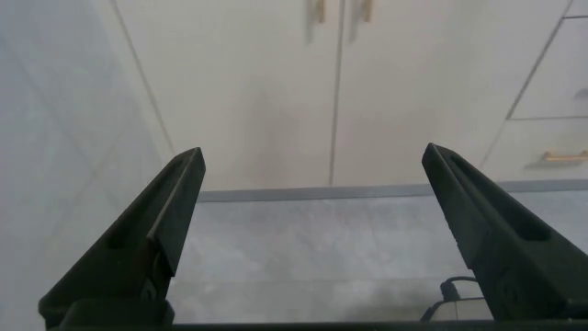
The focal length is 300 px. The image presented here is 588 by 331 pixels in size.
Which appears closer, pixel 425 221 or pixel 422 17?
pixel 422 17

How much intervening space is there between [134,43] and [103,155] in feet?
0.646

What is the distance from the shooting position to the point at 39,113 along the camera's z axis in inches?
14.20

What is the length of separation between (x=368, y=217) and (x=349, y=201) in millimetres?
69

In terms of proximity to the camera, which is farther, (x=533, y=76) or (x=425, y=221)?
(x=425, y=221)

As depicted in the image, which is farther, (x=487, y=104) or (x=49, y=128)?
(x=487, y=104)

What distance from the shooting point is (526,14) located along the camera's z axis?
1.635ft

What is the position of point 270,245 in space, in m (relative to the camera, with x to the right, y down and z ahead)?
(-0.054, 0.196, 0.764)

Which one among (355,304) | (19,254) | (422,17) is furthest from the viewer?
(355,304)

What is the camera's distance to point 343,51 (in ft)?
1.731

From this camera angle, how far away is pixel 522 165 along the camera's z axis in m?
0.742

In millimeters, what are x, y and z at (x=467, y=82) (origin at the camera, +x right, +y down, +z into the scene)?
(343, -168, 578)

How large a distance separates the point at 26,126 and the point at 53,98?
0.187ft

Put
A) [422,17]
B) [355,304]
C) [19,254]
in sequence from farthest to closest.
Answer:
[355,304], [422,17], [19,254]

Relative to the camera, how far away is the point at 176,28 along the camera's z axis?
0.496m

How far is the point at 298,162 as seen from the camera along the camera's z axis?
69.9 cm

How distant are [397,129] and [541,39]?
0.289m

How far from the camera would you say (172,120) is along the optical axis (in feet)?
2.012

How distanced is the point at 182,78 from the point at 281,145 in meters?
0.241

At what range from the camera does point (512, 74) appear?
57.2 centimetres

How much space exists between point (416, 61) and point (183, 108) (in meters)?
0.455

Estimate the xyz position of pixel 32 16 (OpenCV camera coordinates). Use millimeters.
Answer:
(-308, -181, 354)

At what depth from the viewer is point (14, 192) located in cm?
33.4
